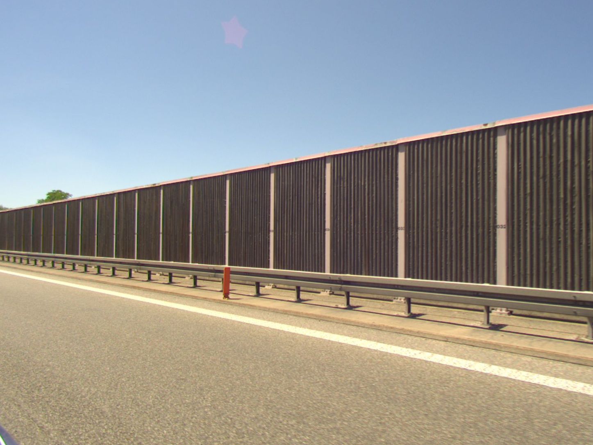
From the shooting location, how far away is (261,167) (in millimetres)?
11436

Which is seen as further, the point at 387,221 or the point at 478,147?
the point at 387,221

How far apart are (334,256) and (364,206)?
1.39 metres

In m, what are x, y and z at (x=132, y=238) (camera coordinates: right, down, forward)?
(-6.57, 0.64, 16.85)

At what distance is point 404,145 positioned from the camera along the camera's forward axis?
8.36 metres

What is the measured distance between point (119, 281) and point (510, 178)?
1198cm

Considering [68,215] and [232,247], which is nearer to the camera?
[232,247]

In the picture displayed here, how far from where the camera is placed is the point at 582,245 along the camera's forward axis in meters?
6.10

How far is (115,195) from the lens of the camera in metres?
18.1

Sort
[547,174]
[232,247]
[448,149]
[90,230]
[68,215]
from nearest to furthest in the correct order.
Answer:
[547,174]
[448,149]
[232,247]
[90,230]
[68,215]

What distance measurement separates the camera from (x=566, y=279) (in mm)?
6257

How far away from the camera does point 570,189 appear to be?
6245 millimetres

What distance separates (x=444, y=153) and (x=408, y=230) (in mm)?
1633

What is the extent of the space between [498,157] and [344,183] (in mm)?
3448

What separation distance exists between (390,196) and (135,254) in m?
11.7

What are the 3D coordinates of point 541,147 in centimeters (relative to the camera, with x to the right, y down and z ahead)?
(409, -121, 659)

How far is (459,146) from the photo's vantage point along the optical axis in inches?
296

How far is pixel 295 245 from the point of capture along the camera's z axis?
1046 centimetres

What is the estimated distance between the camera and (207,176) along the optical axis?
13285 millimetres

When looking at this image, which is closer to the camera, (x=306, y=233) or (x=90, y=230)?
(x=306, y=233)

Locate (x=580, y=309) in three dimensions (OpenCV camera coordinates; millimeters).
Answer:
(3516, 1047, 4845)

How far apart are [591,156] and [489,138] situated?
1.60 m

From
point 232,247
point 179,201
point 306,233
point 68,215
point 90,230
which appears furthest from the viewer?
point 68,215
